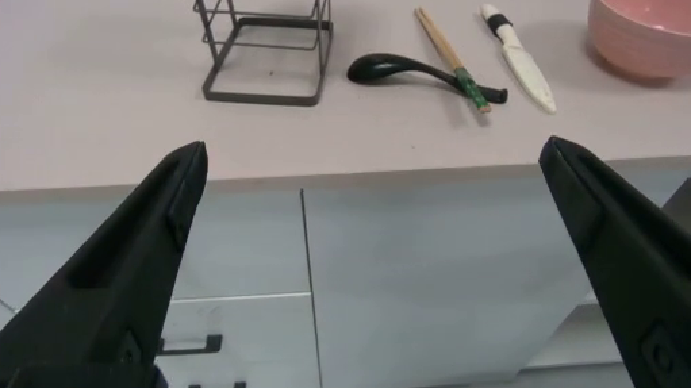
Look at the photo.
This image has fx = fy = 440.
Prompt: What's the spatial distance between the spot at (184, 93) and the spot at (601, 258), in inches? Round it. Use a full sentence.
Response: Going straight from the spot at (184, 93) to the spot at (601, 258) covers 17 in.

Prompt: What's the spatial distance between the spot at (229, 98) and the spot at (79, 280), in inches? Round it. Use a full sentence.
Response: Going straight from the spot at (229, 98) to the spot at (79, 280) covers 15 in.

Prompt: What's the spatial distance between the spot at (450, 241) and the spot at (688, 104), in inches? Round it. Use a full sentence.
Response: Going straight from the spot at (450, 241) to the spot at (688, 104) covers 11 in.

Prompt: Depth estimate for the spot at (601, 258), please. In inches, please. Round it. Use a full sentence.
Response: The distance between the lens and the spot at (601, 258) is 4 in.

Prompt: I'd like the distance from the camera to the spot at (79, 280). In inches, please. Round it. Use a full sentence.
Response: The camera is separated from the spot at (79, 280) by 3 in.

